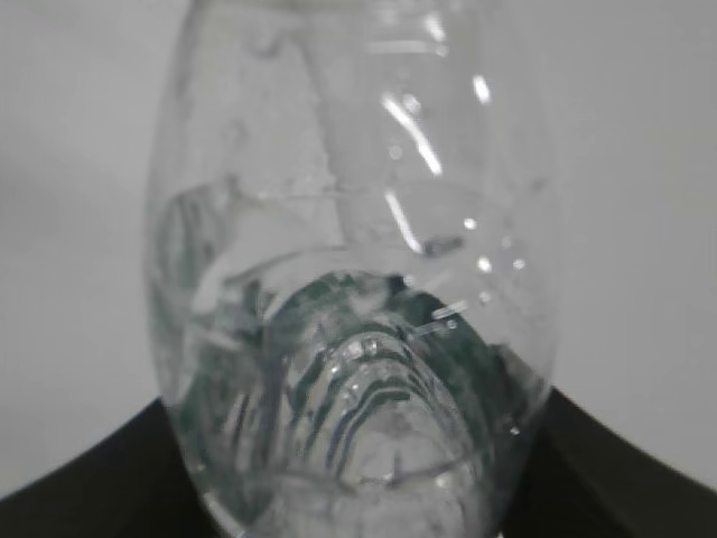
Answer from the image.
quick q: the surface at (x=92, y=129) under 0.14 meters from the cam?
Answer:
no
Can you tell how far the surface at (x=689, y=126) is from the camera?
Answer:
about 0.366 meters
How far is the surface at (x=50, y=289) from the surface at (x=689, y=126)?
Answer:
about 0.391 meters
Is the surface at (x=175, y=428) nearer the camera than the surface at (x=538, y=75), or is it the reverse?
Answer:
the surface at (x=175, y=428)
